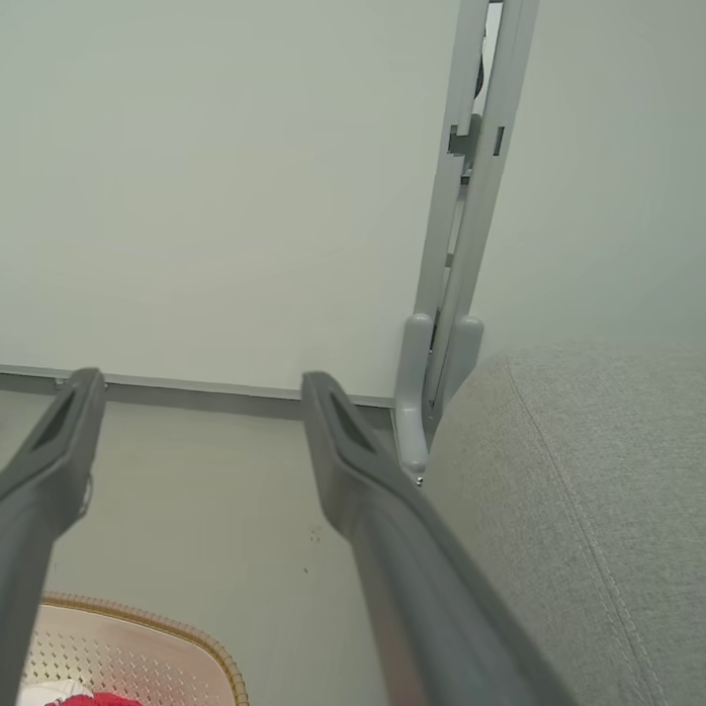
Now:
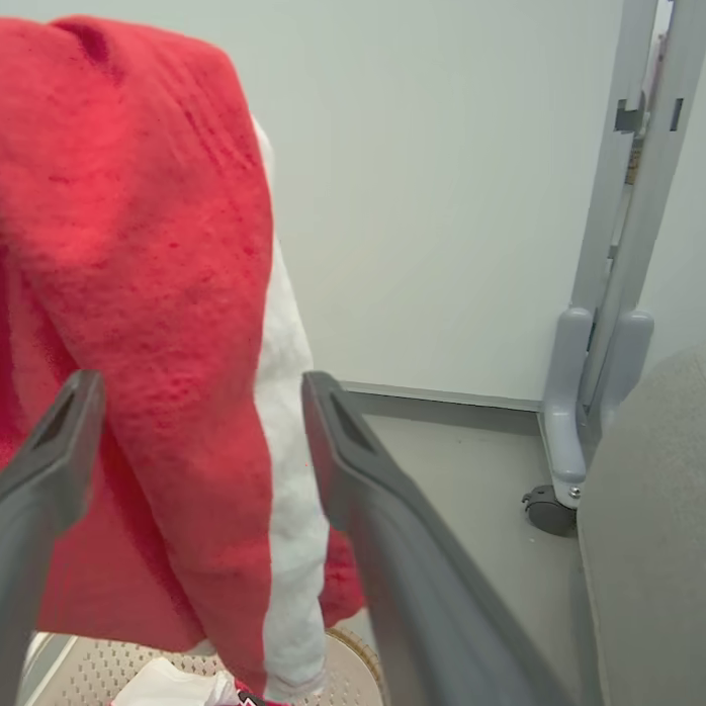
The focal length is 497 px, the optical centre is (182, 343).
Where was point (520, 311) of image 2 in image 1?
[373, 315]
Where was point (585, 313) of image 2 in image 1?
[426, 317]
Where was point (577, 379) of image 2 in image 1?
[421, 378]
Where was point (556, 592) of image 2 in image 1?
hidden
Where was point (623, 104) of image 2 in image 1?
[455, 129]
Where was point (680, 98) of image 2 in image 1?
[502, 126]
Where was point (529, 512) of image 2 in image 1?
hidden
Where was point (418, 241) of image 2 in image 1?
[283, 248]
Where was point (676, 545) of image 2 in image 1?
[485, 532]
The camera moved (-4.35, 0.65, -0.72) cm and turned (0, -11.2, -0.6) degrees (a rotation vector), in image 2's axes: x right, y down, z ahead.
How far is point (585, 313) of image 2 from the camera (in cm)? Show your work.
Match in image 1: (426, 317)
Lens distortion: too large to triangulate
Depth by eye: about 66.1 cm
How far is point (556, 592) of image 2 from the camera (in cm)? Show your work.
Match in image 1: hidden, so can't triangulate
Depth by eye: about 56.8 cm
